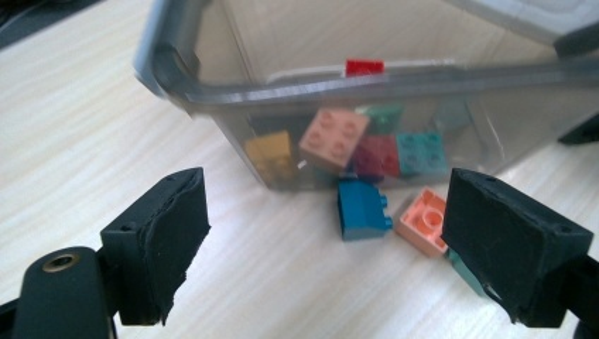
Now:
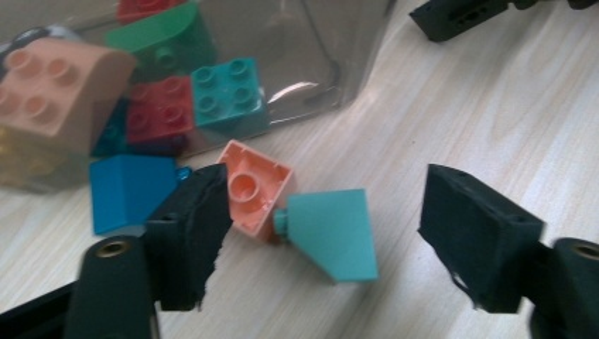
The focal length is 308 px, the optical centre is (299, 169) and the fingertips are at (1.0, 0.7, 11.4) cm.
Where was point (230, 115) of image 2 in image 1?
[424, 169]
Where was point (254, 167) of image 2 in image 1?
[440, 208]
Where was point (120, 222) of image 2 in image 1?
[362, 223]
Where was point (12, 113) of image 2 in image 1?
[318, 148]
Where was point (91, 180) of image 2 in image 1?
[339, 193]
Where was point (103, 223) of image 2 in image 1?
[349, 221]
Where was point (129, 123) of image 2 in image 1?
[359, 161]
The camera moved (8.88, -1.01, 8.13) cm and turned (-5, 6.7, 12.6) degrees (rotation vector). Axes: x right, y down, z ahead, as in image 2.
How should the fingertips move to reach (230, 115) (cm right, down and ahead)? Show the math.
Match in image 1: (424, 169)
Lens distortion: small
Corrected for the turn = (424, 169) rotated by (5, -6.7, -12.6) degrees = (379, 120)
Shift in x = 379 - 230 = 149 px
Pixels from centre = 379 - 299 = 80 px
Depth = (focal length * move right - pixels from centre * move ahead) / shift = (308 * 8.88 - 80 * 8.13) / 149 = (2735.04 - 650.4) / 149 = 2084.64 / 149 = 14.0 cm
Right of the camera = (x - centre x) * depth / focal length = (230 - 299) * 14.0 / 308 = -3.1 cm
Down from the camera = (y - centre y) * depth / focal length = (115 - 169) * 14.0 / 308 = -2.5 cm
Offset = (right, down, depth) - fingertips = (-3.1, -2.5, 14.0) - (1.0, 0.7, 11.4) = (-4.1, -3.2, 2.6) cm
Would closing now pinch that exact spot? no
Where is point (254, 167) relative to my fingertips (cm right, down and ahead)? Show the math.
Match in image 1: (440, 208)
Lens distortion: small
Corrected for the turn = (440, 208) rotated by (5, -6.7, -12.6) degrees = (400, 154)
Shift in x = 400 - 254 = 146 px
Pixels from centre = 400 - 299 = 101 px
Depth = (focal length * move right - pixels from centre * move ahead) / shift = (308 * 8.88 - 101 * 8.13) / 146 = (2735.04 - 821.13) / 146 = 1913.91 / 146 = 13.1 cm
Right of the camera = (x - centre x) * depth / focal length = (254 - 299) * 13.1 / 308 = -1.9 cm
Down from the camera = (y - centre y) * depth / focal length = (167 - 169) * 13.1 / 308 = -0.1 cm
Offset = (right, down, depth) - fingertips = (-1.9, -0.1, 13.1) - (1.0, 0.7, 11.4) = (-2.9, -0.8, 1.7) cm
Would closing now pinch that exact spot? no
